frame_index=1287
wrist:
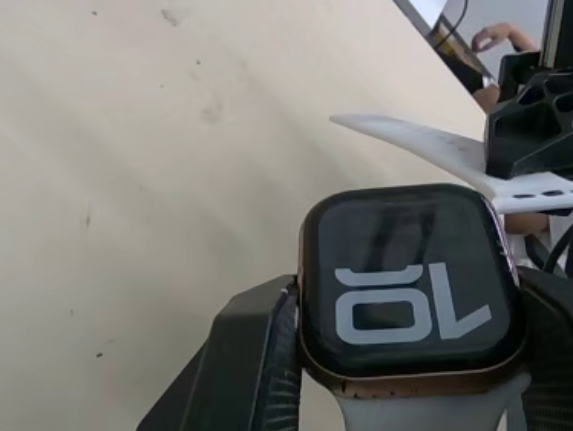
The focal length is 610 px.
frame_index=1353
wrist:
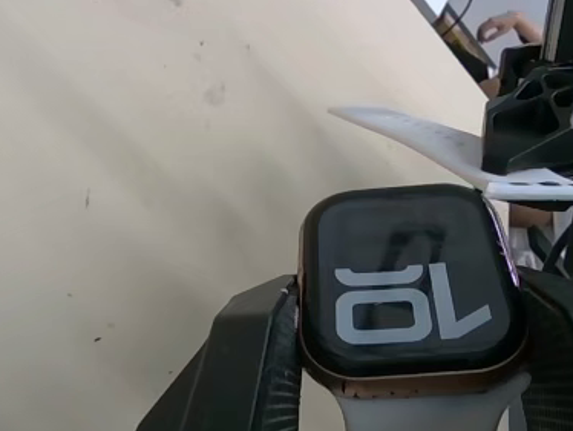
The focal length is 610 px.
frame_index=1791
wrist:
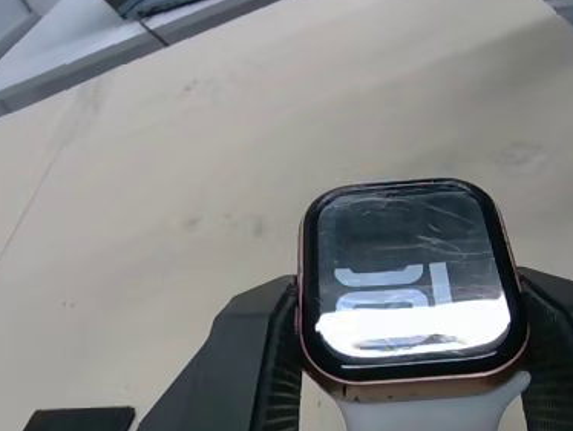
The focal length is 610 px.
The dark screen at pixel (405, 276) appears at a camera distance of 8.8 cm.
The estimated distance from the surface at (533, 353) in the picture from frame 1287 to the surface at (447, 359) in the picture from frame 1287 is 1.3 cm.
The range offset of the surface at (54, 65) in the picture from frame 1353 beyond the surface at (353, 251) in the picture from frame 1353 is 10.5 cm.
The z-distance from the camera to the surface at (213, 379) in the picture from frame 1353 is 6.9 cm.
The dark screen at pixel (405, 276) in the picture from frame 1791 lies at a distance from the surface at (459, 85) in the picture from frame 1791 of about 30.9 cm.
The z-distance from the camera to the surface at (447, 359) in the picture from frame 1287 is 8.2 cm.
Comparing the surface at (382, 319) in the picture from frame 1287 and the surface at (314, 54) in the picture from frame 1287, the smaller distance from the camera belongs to the surface at (382, 319) in the picture from frame 1287.
